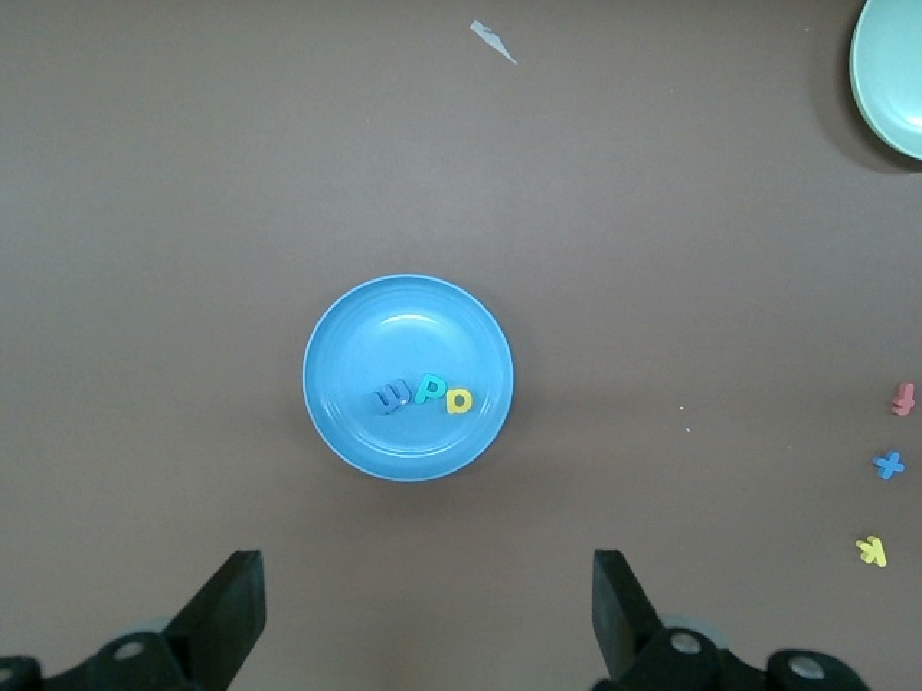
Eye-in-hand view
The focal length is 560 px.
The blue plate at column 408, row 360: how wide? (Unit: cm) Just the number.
19.7

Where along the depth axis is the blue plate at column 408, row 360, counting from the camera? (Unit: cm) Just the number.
54.1

